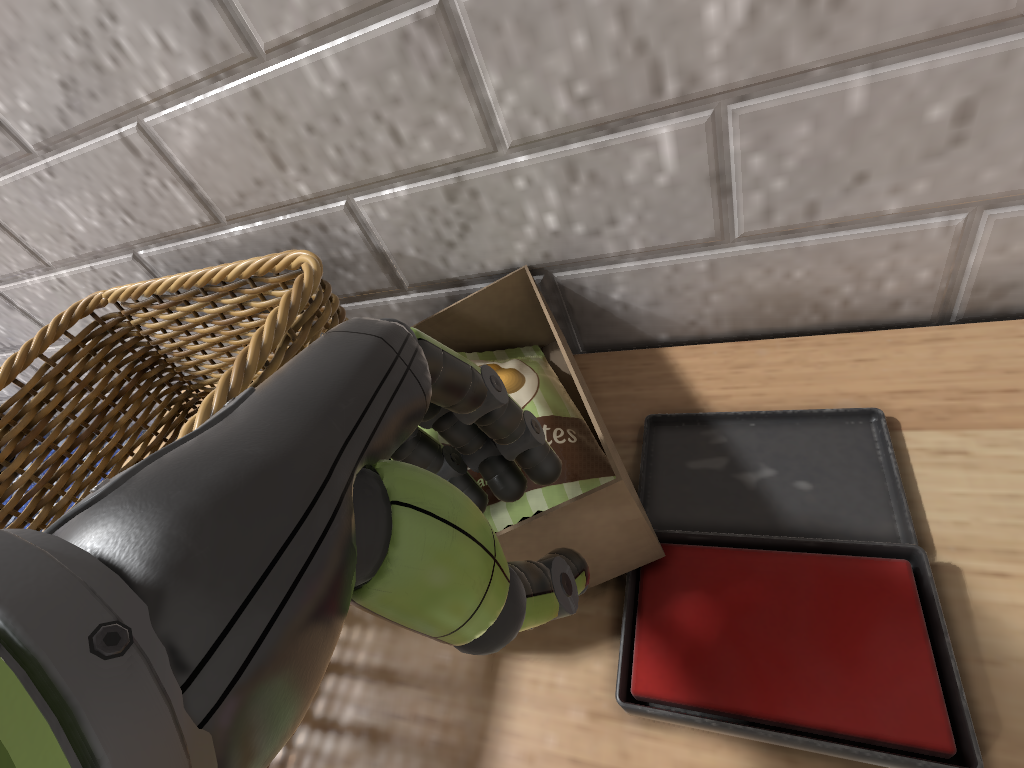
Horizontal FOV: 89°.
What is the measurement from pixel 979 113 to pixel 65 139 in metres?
0.48

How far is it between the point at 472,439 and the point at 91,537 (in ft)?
0.45

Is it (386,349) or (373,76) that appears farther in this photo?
(373,76)

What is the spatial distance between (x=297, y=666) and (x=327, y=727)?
0.713 ft

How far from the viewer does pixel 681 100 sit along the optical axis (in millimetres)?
230

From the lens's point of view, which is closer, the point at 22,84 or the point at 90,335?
the point at 22,84

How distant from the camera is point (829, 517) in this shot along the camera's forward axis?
0.23 meters

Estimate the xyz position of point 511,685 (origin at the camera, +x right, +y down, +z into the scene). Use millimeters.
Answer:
(0, 132, 230)

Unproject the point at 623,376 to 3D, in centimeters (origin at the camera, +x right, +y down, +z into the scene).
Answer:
(6.9, -0.5, 32.7)

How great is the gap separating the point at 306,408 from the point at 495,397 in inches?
3.30

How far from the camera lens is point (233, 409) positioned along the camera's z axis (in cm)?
10.0

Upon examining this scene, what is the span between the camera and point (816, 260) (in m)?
0.27

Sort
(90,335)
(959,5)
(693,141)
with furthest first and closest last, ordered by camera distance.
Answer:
1. (90,335)
2. (693,141)
3. (959,5)

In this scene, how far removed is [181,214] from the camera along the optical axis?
13.87 inches

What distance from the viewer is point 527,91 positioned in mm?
241

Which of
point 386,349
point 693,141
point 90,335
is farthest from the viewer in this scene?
point 90,335

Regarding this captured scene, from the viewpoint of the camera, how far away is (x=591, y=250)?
29.9 cm

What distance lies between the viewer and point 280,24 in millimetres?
244

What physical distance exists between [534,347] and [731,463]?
14.4 centimetres

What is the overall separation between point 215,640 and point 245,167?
0.32 meters

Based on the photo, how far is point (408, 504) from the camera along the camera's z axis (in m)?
0.10

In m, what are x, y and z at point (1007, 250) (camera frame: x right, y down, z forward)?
(0.232, -0.062, 0.246)
